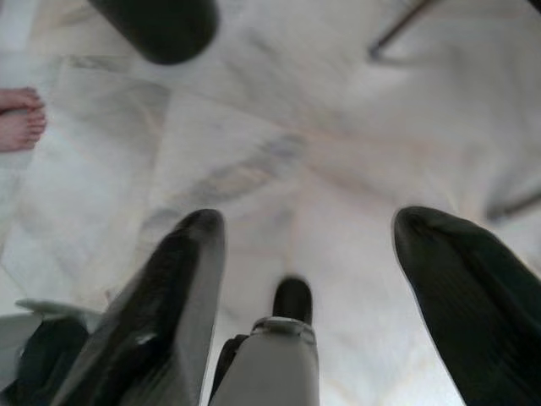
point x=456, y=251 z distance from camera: 0.069 m
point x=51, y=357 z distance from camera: 0.301 m
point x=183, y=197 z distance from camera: 0.706 m
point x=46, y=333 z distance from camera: 0.308 m
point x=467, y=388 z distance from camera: 0.071 m
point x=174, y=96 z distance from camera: 0.802 m
